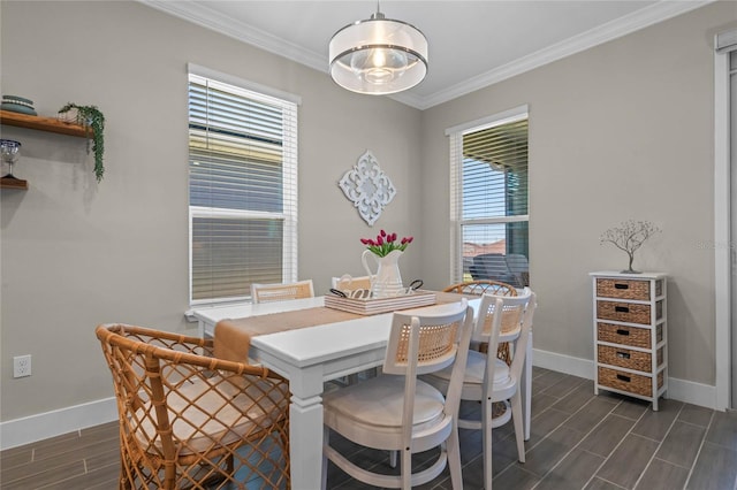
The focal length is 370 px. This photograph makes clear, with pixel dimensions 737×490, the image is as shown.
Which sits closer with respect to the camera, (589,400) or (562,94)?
(589,400)

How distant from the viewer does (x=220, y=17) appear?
9.33 feet

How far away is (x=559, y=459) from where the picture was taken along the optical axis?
1.95 metres

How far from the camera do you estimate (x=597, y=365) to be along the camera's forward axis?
9.13ft

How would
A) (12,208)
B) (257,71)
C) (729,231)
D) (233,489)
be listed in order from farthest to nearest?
(257,71) > (729,231) > (12,208) > (233,489)

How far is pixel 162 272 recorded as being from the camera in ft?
8.69

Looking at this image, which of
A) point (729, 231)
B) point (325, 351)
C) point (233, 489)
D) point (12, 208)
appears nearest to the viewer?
point (325, 351)

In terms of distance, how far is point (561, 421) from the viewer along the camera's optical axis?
238 centimetres

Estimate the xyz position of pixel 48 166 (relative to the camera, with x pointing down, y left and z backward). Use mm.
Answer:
(-472, 1911, -2225)

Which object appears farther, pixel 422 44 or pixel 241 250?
pixel 241 250

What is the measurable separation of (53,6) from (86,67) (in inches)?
13.9

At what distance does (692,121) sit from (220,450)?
3.48 metres

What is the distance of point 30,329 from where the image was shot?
2.17 metres

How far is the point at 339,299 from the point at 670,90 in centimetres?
287

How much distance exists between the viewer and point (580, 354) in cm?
319

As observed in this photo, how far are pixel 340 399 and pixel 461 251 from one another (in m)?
3.00

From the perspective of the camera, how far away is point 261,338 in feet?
4.66

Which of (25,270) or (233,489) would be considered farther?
(25,270)

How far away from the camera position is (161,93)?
264 cm

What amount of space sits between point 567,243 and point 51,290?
381cm

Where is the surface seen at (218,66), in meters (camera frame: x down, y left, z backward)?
(-1.40, 1.18, -2.92)

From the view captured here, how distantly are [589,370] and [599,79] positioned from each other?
7.97 feet

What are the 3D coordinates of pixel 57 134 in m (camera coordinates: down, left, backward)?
(-0.67, 1.87, -2.23)
